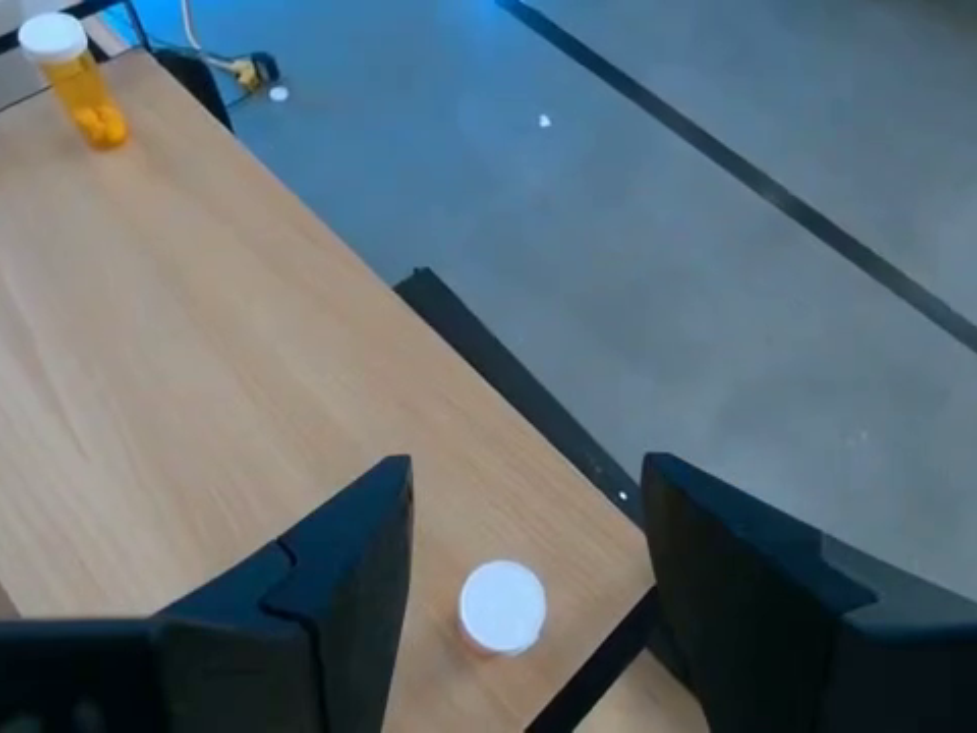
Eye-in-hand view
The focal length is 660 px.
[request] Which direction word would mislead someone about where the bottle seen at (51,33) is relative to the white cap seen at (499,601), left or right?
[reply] right
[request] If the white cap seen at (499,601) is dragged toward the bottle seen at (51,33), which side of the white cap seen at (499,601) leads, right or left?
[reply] left
